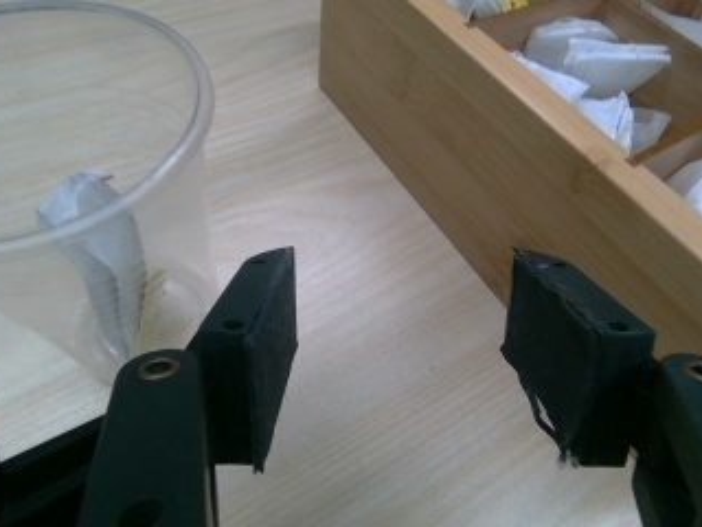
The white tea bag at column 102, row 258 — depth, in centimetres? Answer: The white tea bag at column 102, row 258 sits about 9.2 centimeters away.
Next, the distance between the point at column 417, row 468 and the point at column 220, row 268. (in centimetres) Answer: About 10.1 centimeters apart.
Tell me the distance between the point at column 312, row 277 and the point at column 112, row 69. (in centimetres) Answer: My estimate is 9.6 centimeters.
